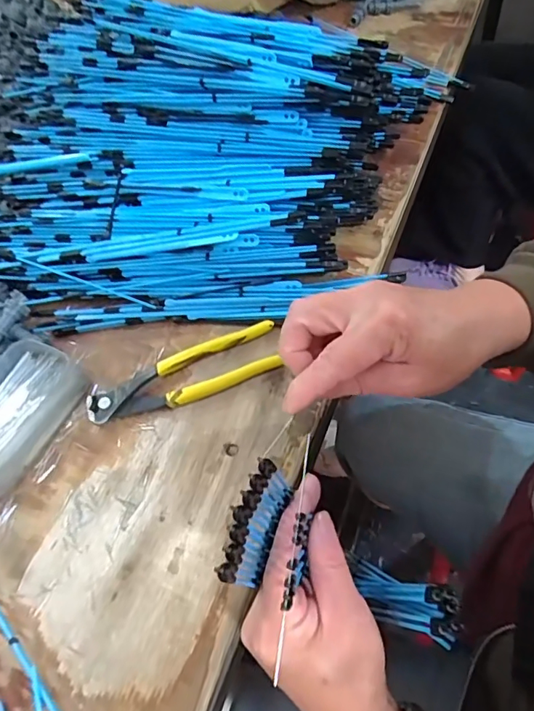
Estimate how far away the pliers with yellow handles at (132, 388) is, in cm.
39.8
